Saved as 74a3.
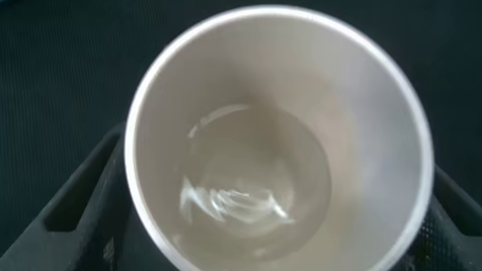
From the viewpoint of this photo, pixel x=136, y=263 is 6.5 inches away.
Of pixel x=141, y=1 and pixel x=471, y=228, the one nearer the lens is pixel x=471, y=228.
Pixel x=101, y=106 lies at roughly 7.4 inches from the camera.
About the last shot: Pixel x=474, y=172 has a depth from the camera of 7.8 inches.
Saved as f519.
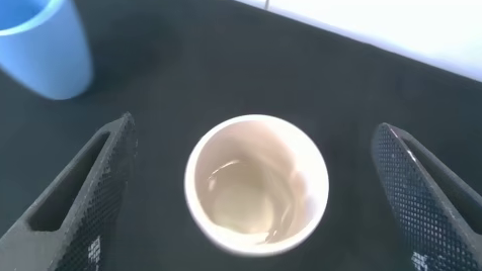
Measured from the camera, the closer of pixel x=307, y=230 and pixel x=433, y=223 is pixel x=433, y=223.
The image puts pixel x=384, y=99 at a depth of 13.4 inches.
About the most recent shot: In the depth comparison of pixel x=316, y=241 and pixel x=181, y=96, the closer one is pixel x=316, y=241.
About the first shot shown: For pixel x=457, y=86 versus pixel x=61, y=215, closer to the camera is pixel x=61, y=215.
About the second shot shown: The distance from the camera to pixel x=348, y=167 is 11.9 inches.
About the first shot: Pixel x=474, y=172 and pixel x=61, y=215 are 8.6 inches apart.
